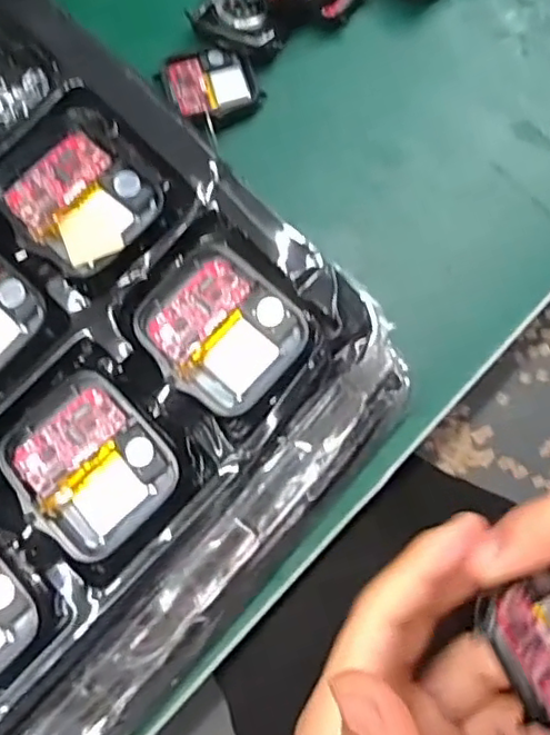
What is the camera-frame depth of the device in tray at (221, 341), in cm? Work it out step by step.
Opposite edges: (162, 281), (278, 382)
Physical span across the view ~ 4.3 cm
Span in pixels = sqrt((278 - 162)**2 + (382 - 281)**2) = 154 px
Focal length ~ 670 px
Distance from the camera = focal length * physical span / span in pixels = 670 * 4.3 / 154 = 18.7 cm
